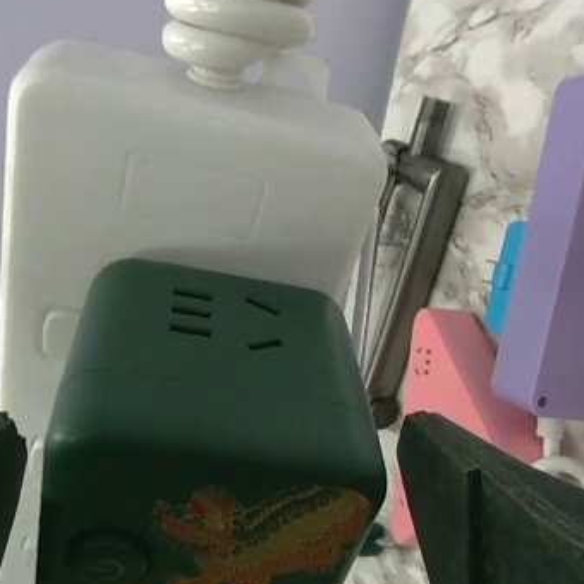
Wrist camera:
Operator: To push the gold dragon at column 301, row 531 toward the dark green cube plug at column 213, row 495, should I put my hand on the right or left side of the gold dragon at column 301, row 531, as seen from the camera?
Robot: Right
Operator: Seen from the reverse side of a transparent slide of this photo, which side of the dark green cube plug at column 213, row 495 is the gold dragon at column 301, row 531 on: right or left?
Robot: Left
